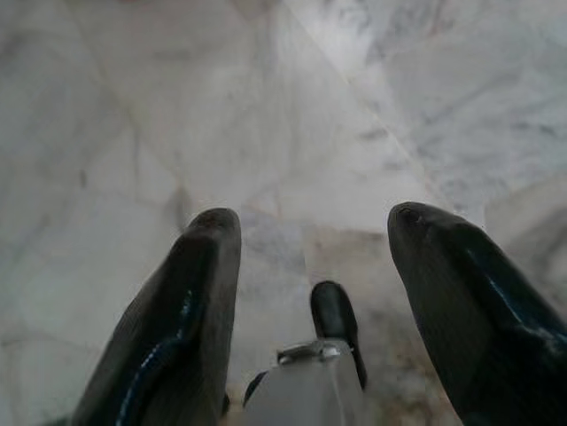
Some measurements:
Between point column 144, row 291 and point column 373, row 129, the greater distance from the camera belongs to point column 373, row 129.
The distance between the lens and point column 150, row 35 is 833 mm.
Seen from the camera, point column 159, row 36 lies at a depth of 830 mm.
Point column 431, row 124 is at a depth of 661 mm.
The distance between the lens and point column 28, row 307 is 826 mm.
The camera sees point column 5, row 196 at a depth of 846 mm.
